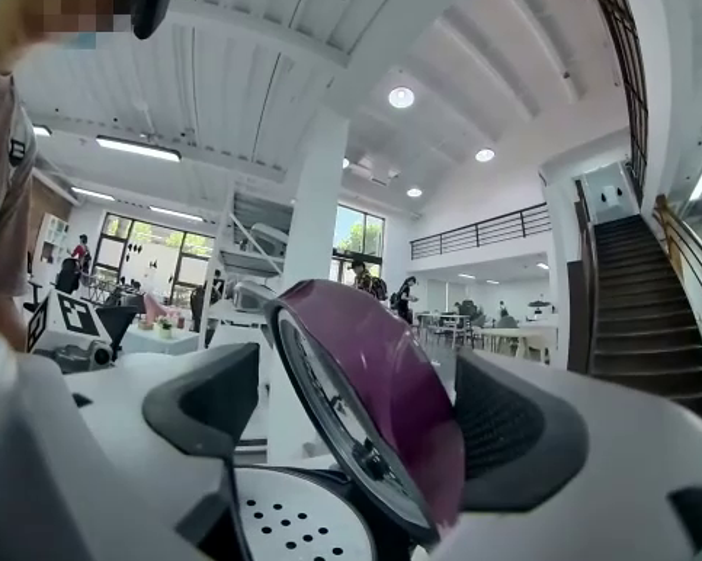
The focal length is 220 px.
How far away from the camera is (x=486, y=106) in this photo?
437.4 centimetres

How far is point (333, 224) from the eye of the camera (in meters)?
1.403

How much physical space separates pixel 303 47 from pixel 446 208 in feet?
24.032

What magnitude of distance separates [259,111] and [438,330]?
6.200 m

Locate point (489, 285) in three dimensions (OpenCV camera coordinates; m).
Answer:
(4.703, 0.296, 6.836)

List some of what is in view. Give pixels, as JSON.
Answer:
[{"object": "lid", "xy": [378, 420]}]

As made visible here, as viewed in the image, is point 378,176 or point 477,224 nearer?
point 477,224

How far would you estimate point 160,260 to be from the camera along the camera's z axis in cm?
536.3

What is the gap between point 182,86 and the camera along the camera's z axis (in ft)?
4.187

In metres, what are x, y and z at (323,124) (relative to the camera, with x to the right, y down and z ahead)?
(-0.216, -1.169, 1.394)

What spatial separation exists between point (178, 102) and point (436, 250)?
764.5 centimetres

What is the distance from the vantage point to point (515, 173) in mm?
5164

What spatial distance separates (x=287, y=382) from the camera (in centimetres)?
127.4

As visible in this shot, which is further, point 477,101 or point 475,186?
point 475,186

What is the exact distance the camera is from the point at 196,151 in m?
2.258

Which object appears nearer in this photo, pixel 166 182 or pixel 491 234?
pixel 166 182

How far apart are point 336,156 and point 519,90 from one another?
6.464 meters

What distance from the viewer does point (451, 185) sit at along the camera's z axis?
277.42 inches
